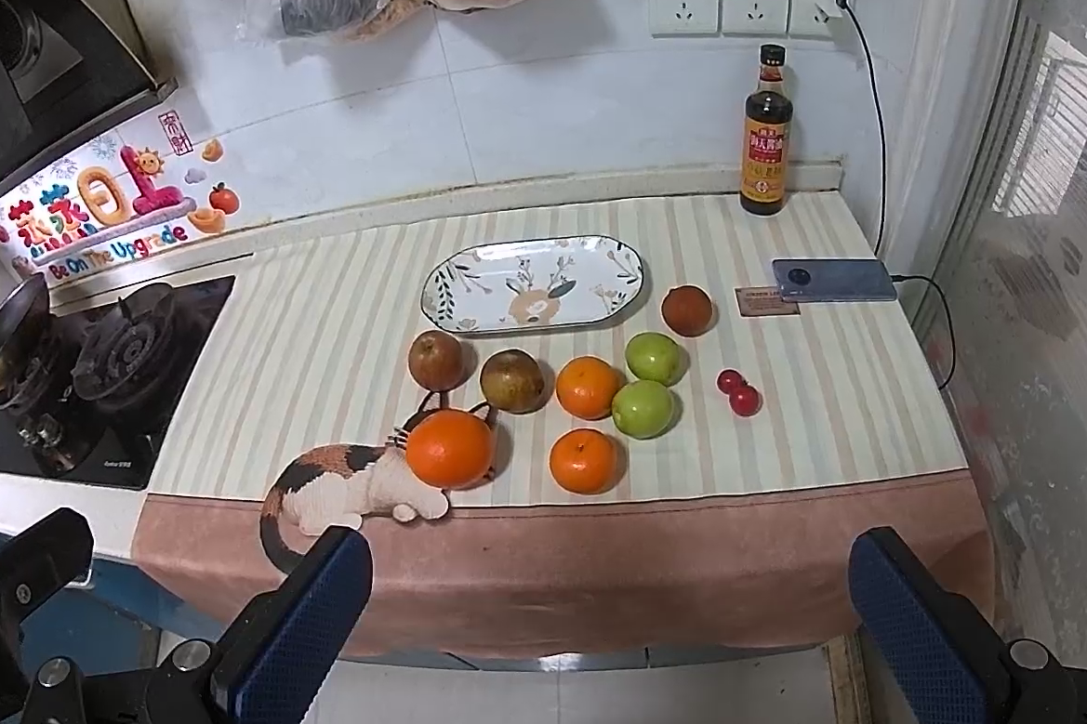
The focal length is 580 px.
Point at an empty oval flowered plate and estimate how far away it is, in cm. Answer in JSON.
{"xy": [465, 302], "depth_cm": 70.6}
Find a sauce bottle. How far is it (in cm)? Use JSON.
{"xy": [767, 134], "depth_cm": 67.9}
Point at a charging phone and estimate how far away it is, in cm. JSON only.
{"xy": [832, 280], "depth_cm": 68.6}
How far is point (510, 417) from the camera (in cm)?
60.1
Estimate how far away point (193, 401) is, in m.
0.65
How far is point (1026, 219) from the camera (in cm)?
52.3
